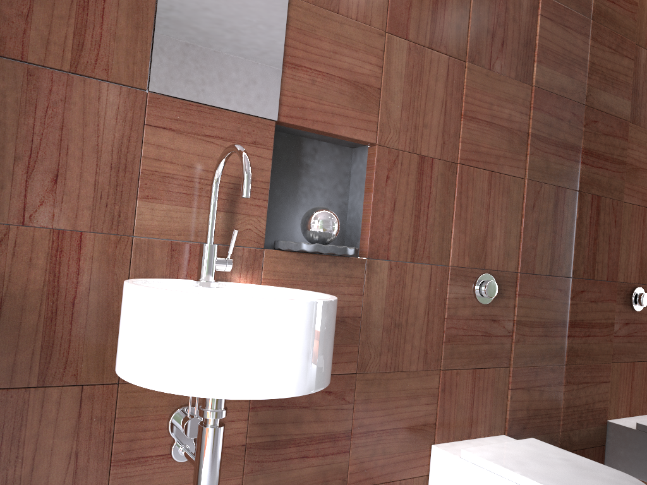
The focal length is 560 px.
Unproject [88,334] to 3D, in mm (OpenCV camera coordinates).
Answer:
(-490, 191, 1166)

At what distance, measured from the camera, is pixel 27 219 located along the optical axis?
1.10 meters

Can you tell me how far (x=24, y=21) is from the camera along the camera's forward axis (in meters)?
1.09

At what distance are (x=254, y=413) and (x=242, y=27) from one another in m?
0.93

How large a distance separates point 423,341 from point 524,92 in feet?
2.99

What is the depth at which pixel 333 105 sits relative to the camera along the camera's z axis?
148cm

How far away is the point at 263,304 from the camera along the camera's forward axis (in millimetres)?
924

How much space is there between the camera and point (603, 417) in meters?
1.89

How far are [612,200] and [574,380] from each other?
648 millimetres

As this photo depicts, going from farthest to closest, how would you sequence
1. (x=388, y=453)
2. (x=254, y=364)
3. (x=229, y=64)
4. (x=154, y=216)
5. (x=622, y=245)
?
1. (x=622, y=245)
2. (x=388, y=453)
3. (x=229, y=64)
4. (x=154, y=216)
5. (x=254, y=364)

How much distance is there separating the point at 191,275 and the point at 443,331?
821 mm

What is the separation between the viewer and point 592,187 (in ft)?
6.57

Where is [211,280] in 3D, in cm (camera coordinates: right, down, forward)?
(-25, 8, 124)

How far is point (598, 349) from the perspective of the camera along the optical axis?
1.93 metres

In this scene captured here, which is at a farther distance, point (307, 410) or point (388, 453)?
point (388, 453)

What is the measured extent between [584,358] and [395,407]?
80 cm

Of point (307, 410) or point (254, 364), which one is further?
point (307, 410)

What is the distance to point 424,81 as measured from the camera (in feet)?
5.40

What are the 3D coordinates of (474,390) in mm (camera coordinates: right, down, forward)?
(482, 472, 1786)

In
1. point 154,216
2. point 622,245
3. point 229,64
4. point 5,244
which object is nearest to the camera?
point 5,244

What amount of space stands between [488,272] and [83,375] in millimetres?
1229

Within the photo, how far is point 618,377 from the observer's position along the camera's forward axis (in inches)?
73.3
